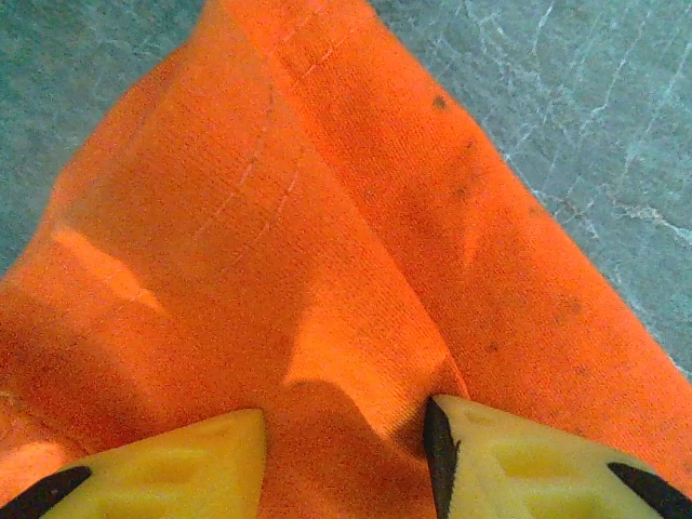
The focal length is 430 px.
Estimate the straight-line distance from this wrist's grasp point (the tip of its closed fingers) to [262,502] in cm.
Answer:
3.0

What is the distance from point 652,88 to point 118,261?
11.4 cm

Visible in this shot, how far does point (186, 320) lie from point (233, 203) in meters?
0.028

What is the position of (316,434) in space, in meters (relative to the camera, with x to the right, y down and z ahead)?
(-0.005, 0.039, 0.095)

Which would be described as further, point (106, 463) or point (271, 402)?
point (271, 402)

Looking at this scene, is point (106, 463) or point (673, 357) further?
point (673, 357)

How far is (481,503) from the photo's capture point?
0.059m

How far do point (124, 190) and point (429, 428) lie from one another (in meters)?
0.081

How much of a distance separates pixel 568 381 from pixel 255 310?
0.070m

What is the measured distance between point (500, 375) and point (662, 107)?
0.064 meters

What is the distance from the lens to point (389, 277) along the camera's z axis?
0.092m

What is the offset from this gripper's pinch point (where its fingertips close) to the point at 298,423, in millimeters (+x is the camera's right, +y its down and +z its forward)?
(-11, 2, 1)

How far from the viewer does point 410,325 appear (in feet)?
0.301

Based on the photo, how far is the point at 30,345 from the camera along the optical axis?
0.289 ft

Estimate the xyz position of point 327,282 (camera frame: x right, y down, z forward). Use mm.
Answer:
(-3, 5, 90)

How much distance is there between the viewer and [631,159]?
86 millimetres

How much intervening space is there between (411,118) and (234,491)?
0.077m

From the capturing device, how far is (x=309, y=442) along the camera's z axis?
96mm

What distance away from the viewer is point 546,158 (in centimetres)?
8.7

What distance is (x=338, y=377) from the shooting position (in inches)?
3.62

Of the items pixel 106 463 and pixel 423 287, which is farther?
pixel 423 287

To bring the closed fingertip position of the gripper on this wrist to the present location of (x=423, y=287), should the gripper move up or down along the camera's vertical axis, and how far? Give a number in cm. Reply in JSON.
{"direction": "up", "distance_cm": 2.9}

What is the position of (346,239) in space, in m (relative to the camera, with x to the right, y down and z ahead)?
(0.001, -0.004, 0.090)

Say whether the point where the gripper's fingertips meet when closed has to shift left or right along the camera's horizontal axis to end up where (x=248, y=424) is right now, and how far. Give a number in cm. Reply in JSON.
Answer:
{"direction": "left", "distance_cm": 1.9}

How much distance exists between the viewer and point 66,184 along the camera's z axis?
0.089 m
